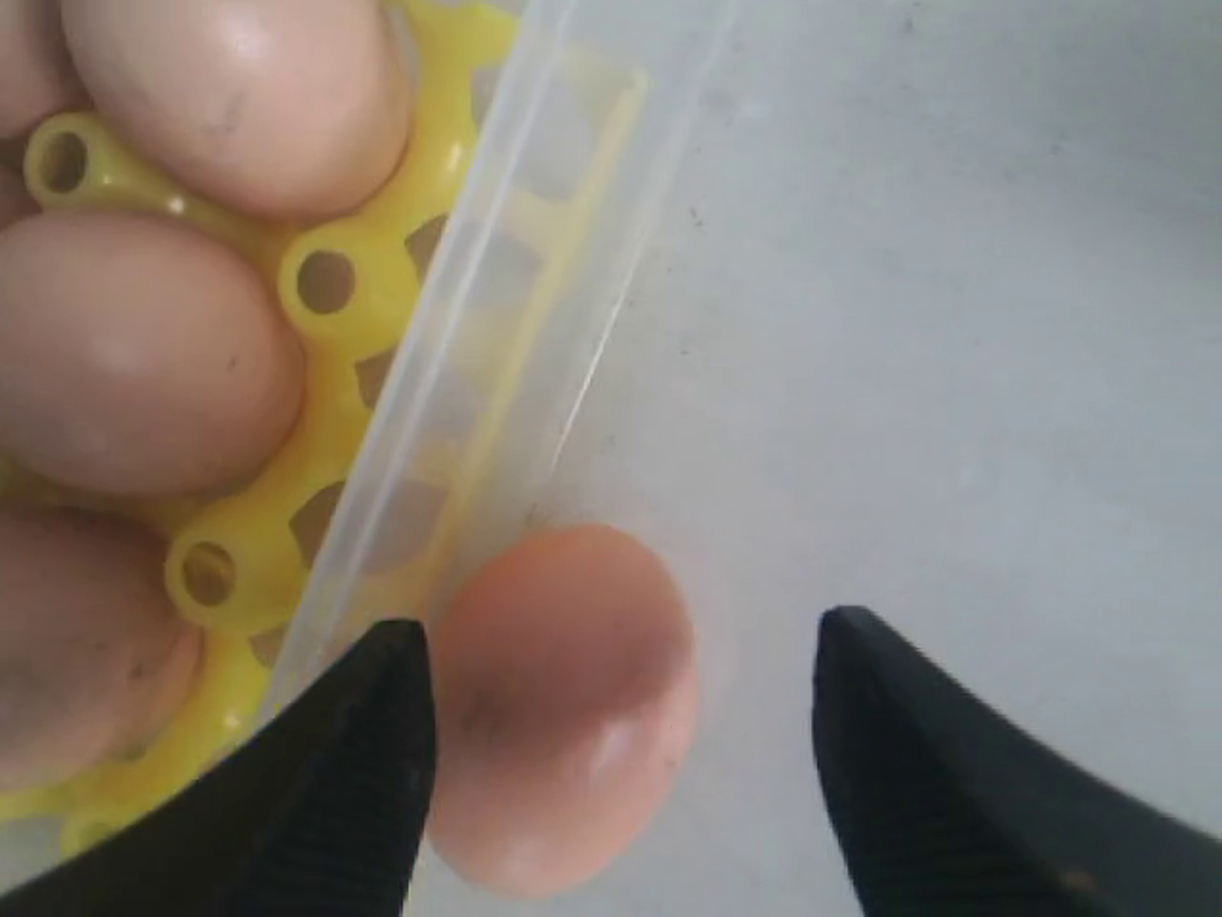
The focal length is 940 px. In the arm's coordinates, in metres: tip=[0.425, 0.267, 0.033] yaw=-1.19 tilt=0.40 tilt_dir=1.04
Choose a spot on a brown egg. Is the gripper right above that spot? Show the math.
Brown egg: pixel (100, 660)
Going straight down, the gripper lands at: (647, 647)
Offset right in the image ≈ -0.079 m
Offset up in the image ≈ -0.004 m
Image right, in the arm's axes = (cos(yaw), sin(yaw)) = (cos(-1.19), sin(-1.19)) = (0.372, -0.928)
Image up, in the arm's axes = (-sin(yaw), cos(yaw)) = (0.928, 0.372)
Move = offset right × image right + offset up × image up = -0.079 × (0.372, -0.928) + (-0.004) × (0.928, 0.372) = (-0.033, 0.072) m
Goal = tip + move = (0.425, 0.267) + (-0.033, 0.072) = (0.392, 0.339) m
Distance to move = √((-0.033)² + 0.072²) = 0.079 m
Lined up (within 0.02 m)? 0.079 ≥ 0.02, so no
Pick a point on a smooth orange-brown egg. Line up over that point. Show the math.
Smooth orange-brown egg: pixel (41, 85)
Going straight down, the gripper lands at: (647, 647)
Offset right in the image ≈ -0.089 m
Offset up in the image ≈ 0.080 m
Image right, in the arm's axes = (cos(yaw), sin(yaw)) = (cos(-1.19), sin(-1.19)) = (0.372, -0.928)
Image up, in the arm's axes = (-sin(yaw), cos(yaw)) = (0.928, 0.372)
Move = offset right × image right + offset up × image up = -0.089 × (0.372, -0.928) + 0.080 × (0.928, 0.372) = (0.041, 0.112) m
Goal = tip + move = (0.425, 0.267) + (0.041, 0.112) = (0.466, 0.379) m
Distance to move = √(0.041² + 0.112²) = 0.119 m
Lined up before moving (within 0.02 m)? 0.119 ≥ 0.02, so no
